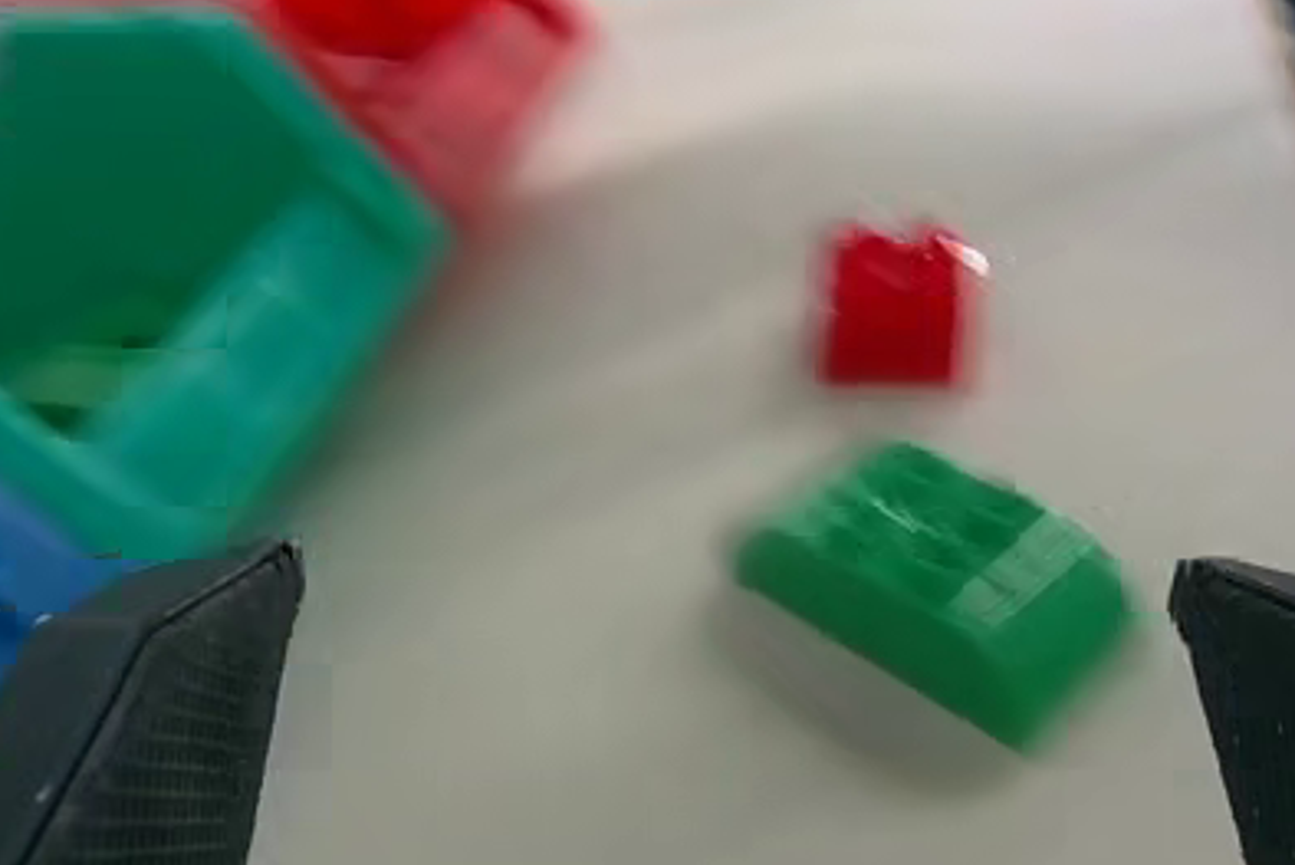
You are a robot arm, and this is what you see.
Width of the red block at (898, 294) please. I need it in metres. around 0.030 meters
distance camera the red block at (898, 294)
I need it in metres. around 0.262 meters
